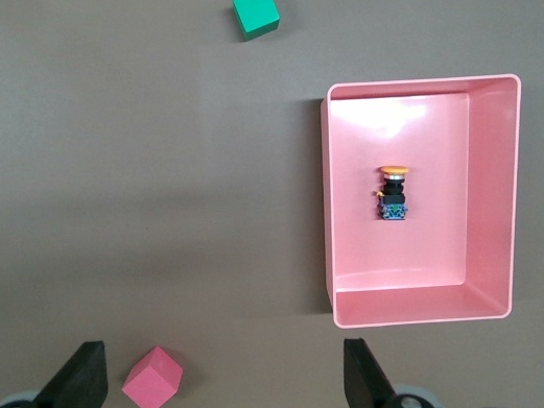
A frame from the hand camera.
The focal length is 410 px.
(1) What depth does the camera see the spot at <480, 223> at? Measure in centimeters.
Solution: 61.0 centimeters.
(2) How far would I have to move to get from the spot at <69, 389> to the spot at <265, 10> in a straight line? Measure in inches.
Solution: 20.3 inches.
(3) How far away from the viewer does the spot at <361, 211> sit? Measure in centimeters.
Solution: 63.1 centimeters.
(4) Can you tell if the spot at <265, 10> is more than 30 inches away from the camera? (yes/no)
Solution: No.
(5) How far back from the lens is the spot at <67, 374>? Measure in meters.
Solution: 0.122 meters.
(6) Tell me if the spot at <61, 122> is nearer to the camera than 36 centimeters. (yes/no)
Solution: No.
